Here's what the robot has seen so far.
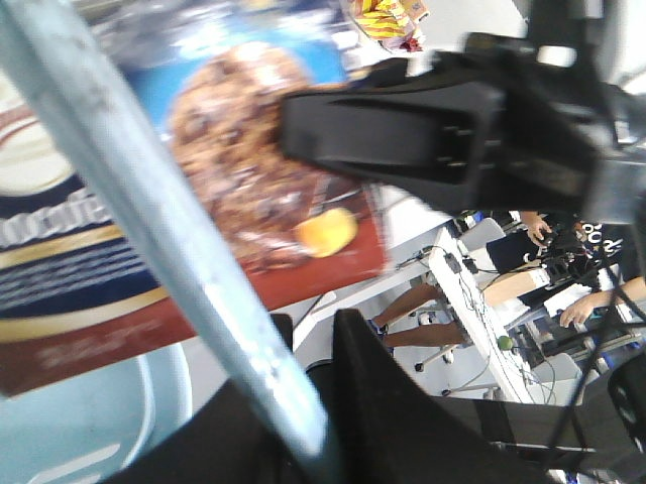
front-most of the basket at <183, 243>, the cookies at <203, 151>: the basket
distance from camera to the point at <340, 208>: 19.8 cm
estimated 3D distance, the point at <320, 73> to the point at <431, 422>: 14.5 cm
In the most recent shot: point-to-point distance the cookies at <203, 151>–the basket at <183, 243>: 10.9 cm
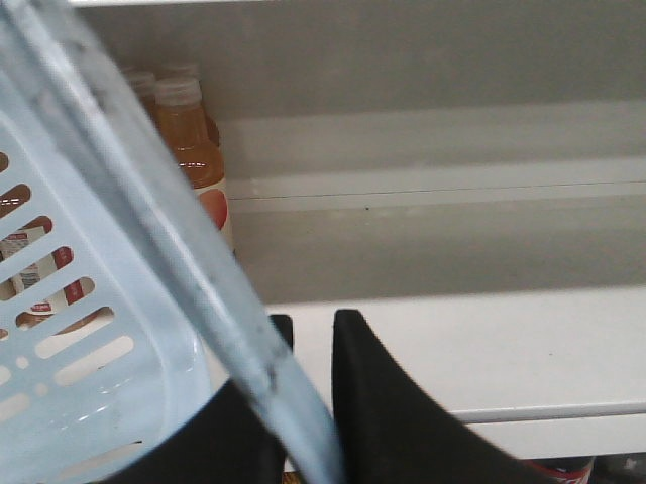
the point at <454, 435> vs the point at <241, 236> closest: the point at <454, 435>
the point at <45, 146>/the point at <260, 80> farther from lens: the point at <260, 80>
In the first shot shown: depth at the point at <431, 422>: 7.3 cm
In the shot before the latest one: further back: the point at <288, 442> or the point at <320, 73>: the point at <320, 73>
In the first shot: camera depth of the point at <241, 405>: 8.1 cm
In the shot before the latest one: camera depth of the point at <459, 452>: 6.4 cm
